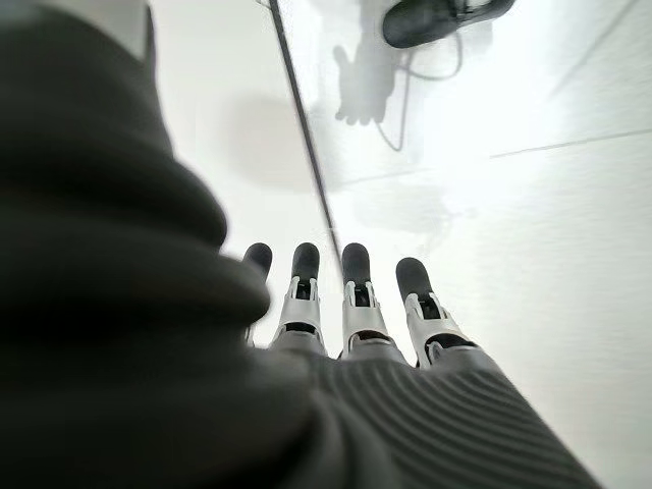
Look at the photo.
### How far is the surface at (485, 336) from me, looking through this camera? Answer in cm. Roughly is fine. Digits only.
58

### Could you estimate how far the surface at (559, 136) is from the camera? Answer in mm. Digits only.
438

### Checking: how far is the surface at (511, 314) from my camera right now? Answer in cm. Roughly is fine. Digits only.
55

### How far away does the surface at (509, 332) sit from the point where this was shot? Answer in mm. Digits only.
563

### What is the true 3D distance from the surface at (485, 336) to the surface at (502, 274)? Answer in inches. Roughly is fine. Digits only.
5

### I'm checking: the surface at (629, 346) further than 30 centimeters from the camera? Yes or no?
Yes

